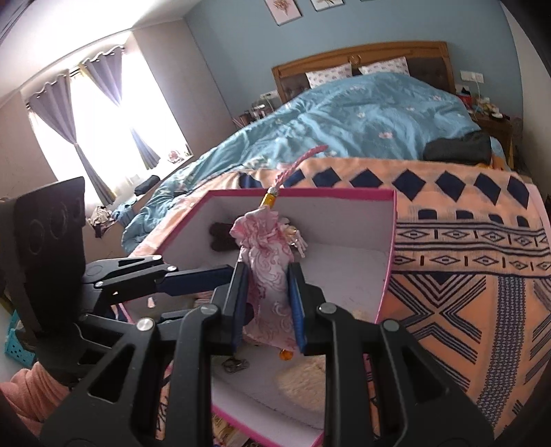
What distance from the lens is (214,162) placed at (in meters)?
1.170

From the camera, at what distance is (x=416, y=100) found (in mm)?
902

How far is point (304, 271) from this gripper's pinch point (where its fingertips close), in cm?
16.4

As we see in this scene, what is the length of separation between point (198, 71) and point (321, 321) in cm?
304.1

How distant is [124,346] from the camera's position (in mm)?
51

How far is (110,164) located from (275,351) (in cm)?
256.0

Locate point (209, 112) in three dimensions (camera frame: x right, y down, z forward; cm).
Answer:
(-75.7, -136.0, 247.1)

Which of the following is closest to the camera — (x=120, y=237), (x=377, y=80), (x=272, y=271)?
(x=272, y=271)

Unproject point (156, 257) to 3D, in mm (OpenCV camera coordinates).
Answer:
(-94, 36, 161)

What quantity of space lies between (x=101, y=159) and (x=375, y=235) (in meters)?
2.598

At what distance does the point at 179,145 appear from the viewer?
7.883 feet

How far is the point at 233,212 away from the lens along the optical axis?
1.153ft

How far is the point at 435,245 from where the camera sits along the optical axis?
0.213 meters

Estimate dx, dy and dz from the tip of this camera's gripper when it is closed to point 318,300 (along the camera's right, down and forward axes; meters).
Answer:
(0.021, 0.001, -0.044)

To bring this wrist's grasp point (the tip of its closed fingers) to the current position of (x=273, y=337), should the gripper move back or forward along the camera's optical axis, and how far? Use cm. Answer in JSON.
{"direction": "back", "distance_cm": 2.0}

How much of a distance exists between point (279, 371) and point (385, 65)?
1.906 metres

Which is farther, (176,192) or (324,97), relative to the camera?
(324,97)

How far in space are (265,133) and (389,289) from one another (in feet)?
4.108

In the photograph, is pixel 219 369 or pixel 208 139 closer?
pixel 219 369

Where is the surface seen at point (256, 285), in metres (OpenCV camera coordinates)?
(-0.006, 0.039, 0.114)

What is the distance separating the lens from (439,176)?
0.278 m

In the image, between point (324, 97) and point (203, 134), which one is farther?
point (203, 134)

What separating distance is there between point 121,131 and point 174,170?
0.847 metres

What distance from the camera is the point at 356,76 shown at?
139.4 cm

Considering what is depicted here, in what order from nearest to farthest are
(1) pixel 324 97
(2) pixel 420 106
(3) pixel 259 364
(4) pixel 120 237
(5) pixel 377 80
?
(3) pixel 259 364 < (2) pixel 420 106 < (5) pixel 377 80 < (1) pixel 324 97 < (4) pixel 120 237

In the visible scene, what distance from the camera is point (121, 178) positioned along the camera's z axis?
2.028 meters

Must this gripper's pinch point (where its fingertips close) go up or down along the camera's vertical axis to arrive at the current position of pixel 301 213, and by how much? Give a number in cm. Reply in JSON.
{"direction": "up", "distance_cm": 4.0}
